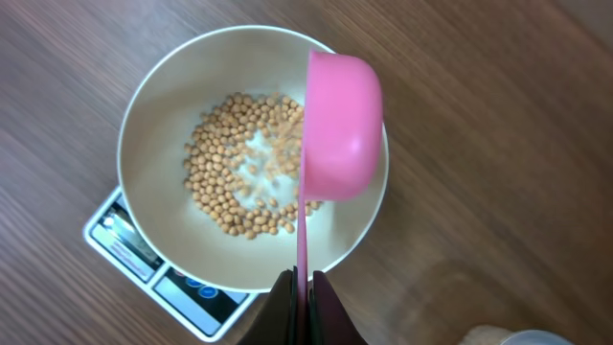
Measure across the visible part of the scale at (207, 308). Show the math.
Physical size: about 15.2 cm
Edge pixels: (95, 213), (234, 321)
Size in pixels = sqrt((234 - 95)^2 + (321 - 213)^2) = 176 px
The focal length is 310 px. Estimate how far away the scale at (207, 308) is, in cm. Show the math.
Depth = focal length * physical size / size in pixels = 310 * 15.2 / 176 = 26.8 cm
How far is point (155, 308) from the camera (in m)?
0.279
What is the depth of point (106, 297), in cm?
27.7
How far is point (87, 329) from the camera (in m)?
0.274
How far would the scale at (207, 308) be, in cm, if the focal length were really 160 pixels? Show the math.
Depth = focal length * physical size / size in pixels = 160 * 15.2 / 176 = 13.8 cm
